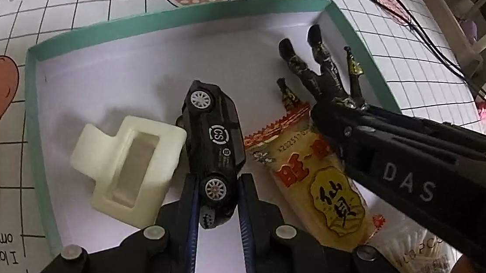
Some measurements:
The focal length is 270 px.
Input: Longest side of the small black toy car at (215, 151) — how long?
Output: I'd guess 6.9 cm.
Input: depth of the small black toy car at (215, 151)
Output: It's roughly 12.1 cm from the lens.
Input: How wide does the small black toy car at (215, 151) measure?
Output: About 2.7 cm across.
